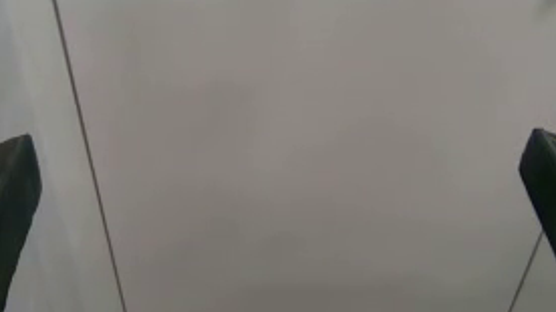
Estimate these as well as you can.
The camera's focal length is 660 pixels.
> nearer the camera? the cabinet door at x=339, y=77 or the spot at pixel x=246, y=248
the cabinet door at x=339, y=77
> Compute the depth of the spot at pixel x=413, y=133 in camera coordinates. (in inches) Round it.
20 inches
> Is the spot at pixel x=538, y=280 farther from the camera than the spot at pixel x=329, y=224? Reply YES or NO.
YES
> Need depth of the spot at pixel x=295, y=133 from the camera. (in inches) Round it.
20 inches
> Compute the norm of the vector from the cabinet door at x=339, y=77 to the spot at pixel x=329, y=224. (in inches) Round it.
6 inches
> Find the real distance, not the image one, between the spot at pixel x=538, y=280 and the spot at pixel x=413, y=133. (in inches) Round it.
10 inches
